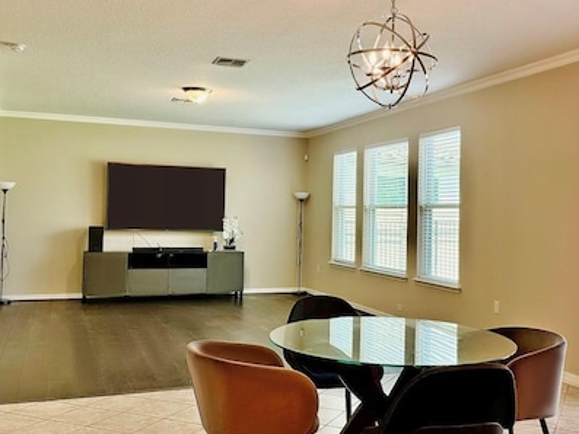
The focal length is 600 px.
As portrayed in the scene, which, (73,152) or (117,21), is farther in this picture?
(73,152)

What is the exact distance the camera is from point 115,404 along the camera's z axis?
399 centimetres

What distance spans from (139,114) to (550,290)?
580 centimetres

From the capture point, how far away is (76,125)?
8.66 m

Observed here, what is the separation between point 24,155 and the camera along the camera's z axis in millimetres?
8416

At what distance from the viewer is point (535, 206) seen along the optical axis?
487 cm

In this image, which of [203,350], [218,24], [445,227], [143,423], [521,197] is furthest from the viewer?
[445,227]

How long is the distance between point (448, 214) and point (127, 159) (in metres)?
4.91

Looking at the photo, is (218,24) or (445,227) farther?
(445,227)

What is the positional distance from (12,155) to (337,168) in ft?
14.6

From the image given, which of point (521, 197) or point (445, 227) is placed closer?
point (521, 197)

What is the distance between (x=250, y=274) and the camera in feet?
30.9

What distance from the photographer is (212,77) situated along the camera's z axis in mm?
5949

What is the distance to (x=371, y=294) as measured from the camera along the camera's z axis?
7.54 meters

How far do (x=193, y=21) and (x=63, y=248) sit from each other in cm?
533

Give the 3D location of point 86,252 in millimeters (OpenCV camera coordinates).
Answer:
(-2737, 491, 8308)

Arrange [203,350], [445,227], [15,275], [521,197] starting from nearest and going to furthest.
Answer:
[203,350], [521,197], [445,227], [15,275]

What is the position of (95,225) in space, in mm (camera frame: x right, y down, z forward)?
(-2746, 121, 8722)

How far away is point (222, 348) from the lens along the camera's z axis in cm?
282

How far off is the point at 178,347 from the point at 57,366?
1113 millimetres

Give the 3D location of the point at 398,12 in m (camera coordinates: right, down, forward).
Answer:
(0.70, -1.31, 3.86)

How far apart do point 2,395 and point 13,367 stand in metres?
0.76

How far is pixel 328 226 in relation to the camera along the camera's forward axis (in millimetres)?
8849
